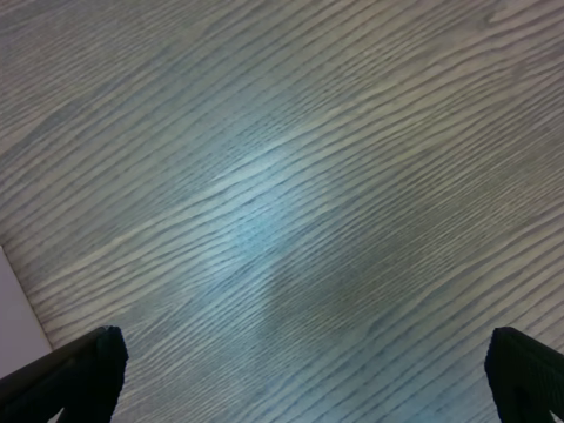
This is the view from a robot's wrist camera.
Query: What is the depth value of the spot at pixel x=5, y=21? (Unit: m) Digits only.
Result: 0.34
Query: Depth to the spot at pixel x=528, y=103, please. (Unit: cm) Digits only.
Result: 31
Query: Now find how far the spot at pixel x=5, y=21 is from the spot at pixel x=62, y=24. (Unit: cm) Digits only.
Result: 5
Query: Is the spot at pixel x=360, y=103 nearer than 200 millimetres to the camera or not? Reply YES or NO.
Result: NO.
